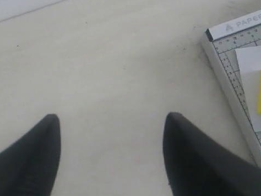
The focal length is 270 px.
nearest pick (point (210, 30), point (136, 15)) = point (210, 30)
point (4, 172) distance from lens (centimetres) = 7.3
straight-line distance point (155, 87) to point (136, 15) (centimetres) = 12.5
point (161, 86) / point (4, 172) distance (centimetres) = 34.6
